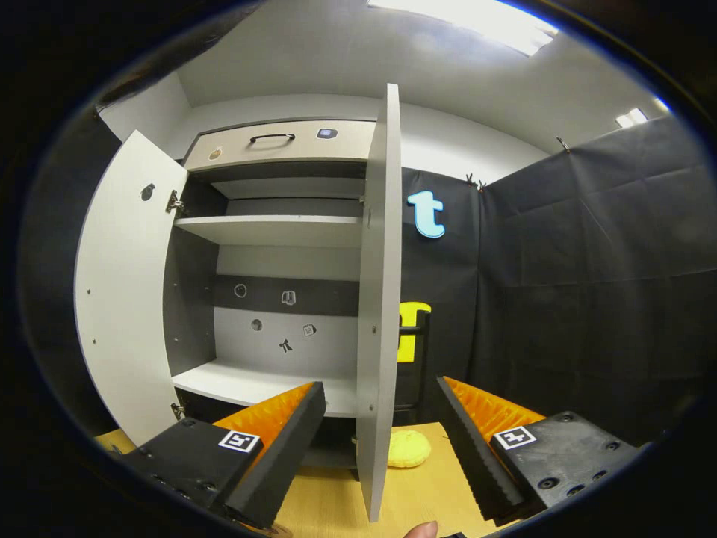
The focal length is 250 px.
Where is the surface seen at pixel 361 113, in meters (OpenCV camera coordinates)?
(-0.007, -1.942, 2.134)

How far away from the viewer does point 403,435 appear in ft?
1.942

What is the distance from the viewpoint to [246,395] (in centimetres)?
43.2

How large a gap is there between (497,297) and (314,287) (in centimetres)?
81.2

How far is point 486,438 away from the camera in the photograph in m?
0.064

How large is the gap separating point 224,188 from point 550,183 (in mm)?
1248

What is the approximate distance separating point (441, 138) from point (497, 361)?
2192 millimetres

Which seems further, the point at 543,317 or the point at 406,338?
the point at 406,338

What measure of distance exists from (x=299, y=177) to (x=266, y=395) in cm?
61.8

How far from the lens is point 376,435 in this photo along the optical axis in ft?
0.567

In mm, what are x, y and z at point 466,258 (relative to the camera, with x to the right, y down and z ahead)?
(533, -59, 1100)

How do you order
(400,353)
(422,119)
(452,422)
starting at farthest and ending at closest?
(422,119)
(400,353)
(452,422)

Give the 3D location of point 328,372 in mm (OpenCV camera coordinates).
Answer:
(-101, 374, 698)

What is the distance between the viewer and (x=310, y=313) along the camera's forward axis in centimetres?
72.0

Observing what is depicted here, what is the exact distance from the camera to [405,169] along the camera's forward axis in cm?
115.6

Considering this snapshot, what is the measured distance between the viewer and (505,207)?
98.9 cm

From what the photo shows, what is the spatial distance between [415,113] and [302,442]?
281.2cm

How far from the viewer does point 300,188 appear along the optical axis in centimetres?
65.7

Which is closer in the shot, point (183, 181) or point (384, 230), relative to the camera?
point (384, 230)

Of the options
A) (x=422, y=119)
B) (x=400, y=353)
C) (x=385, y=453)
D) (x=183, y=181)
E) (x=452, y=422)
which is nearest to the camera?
(x=452, y=422)

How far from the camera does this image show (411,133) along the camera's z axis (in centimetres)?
187.2

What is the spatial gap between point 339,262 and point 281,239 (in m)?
0.199

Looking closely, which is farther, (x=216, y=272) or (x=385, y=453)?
(x=216, y=272)
